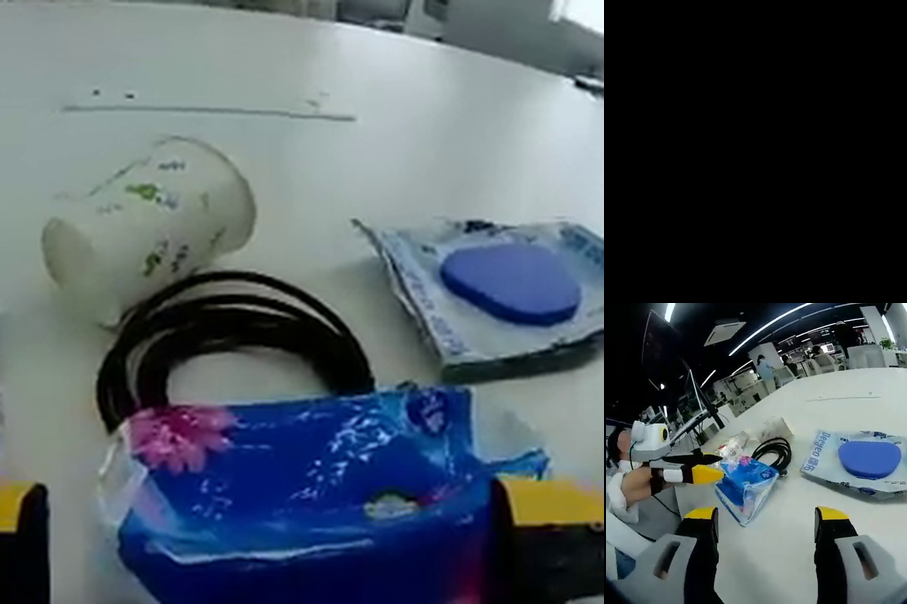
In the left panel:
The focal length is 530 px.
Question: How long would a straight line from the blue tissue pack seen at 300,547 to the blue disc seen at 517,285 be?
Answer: approx. 23 cm

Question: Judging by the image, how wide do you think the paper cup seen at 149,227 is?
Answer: approx. 5 cm

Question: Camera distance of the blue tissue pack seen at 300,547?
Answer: approx. 13 cm

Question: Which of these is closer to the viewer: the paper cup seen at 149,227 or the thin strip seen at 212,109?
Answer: the paper cup

